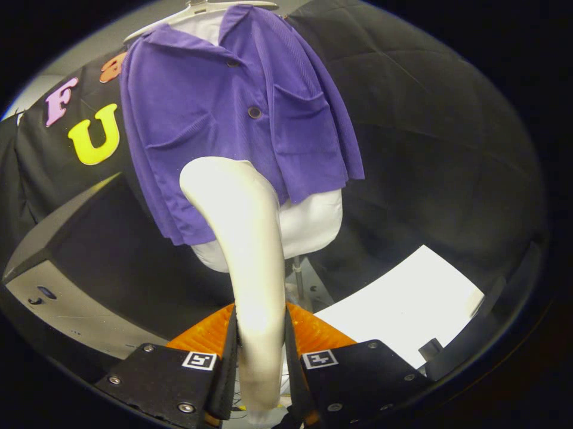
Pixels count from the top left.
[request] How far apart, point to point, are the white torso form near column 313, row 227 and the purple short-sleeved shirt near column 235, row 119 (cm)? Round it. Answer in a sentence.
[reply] Between the white torso form near column 313, row 227 and the purple short-sleeved shirt near column 235, row 119, the distance is 27 cm.
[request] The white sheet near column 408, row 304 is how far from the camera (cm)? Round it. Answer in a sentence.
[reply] The camera is separated from the white sheet near column 408, row 304 by 37 cm.
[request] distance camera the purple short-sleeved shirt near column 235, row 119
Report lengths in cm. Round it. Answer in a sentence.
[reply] Relative to the camera, the purple short-sleeved shirt near column 235, row 119 sits at a depth of 26 cm.
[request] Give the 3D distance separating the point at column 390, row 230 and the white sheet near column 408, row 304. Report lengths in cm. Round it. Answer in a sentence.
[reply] The distance separating the point at column 390, row 230 and the white sheet near column 408, row 304 is roughly 47 cm.
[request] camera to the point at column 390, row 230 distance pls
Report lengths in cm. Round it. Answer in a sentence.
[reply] From the viewpoint of this photo, the point at column 390, row 230 is 78 cm away.
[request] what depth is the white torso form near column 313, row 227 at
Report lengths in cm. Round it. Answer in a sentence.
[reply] The photo places the white torso form near column 313, row 227 at a depth of 39 cm.
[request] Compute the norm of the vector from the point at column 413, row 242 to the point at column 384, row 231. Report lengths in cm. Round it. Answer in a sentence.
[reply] distance from the point at column 413, row 242 to the point at column 384, row 231 is roughly 16 cm
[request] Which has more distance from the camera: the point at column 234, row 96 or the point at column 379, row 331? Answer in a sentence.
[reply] Given the point at column 379, row 331 and the point at column 234, row 96, the farther one from the lens is the point at column 379, row 331.
